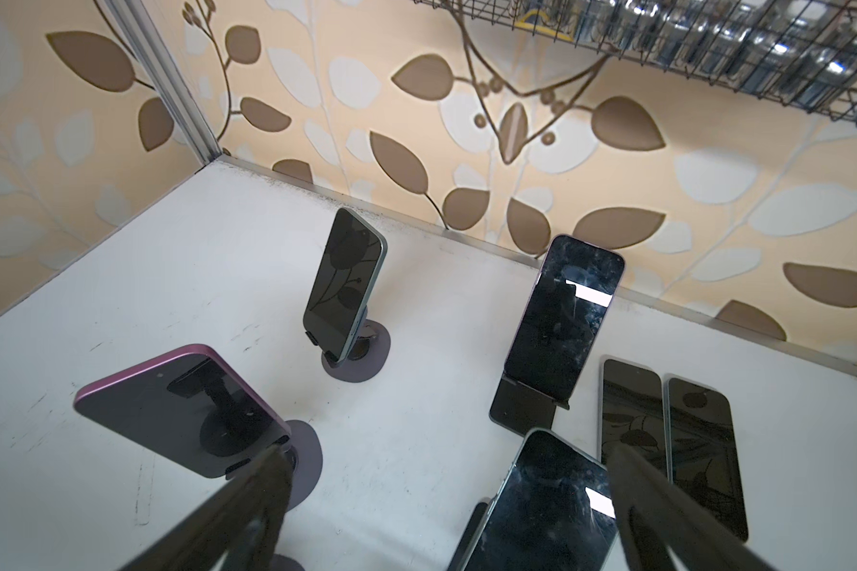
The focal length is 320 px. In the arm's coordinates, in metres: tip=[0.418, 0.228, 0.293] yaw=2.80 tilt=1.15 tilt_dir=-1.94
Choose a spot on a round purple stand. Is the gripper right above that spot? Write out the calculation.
Round purple stand: pixel (356, 370)
Where the gripper would land: (430, 530)
Error right in the image ≈ -0.095 m
Error up in the image ≈ 0.150 m
Image right, in the arm's axes = (cos(yaw), sin(yaw)) = (cos(2.80), sin(2.80)) = (-0.942, 0.335)
Image up, in the arm's axes = (-sin(yaw), cos(yaw)) = (-0.335, -0.942)
Move = error right × image right + error up × image up = -0.095 × (-0.942, 0.335) + 0.150 × (-0.335, -0.942) = (0.039, -0.173) m
Target = tip + move = (0.418, 0.228) + (0.039, -0.173) = (0.457, 0.055) m
Distance to move = √(0.039² + (-0.173)²) = 0.177 m
Lined up (within 0.02 m)? 0.177 ≥ 0.02, so no
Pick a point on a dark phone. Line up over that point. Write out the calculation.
Dark phone: pixel (702, 439)
Where the gripper would land: (430, 530)
Error right in the image ≈ 0.306 m
Error up in the image ≈ 0.074 m
Image right, in the arm's axes = (cos(yaw), sin(yaw)) = (cos(2.80), sin(2.80)) = (-0.942, 0.335)
Image up, in the arm's axes = (-sin(yaw), cos(yaw)) = (-0.335, -0.942)
Move = error right × image right + error up × image up = 0.306 × (-0.942, 0.335) + 0.074 × (-0.335, -0.942) = (-0.313, 0.033) m
Target = tip + move = (0.418, 0.228) + (-0.313, 0.033) = (0.105, 0.261) m
Distance to move = √((-0.313)² + 0.033²) = 0.315 m
Lined up already (within 0.02 m)? 0.315 ≥ 0.02, so no
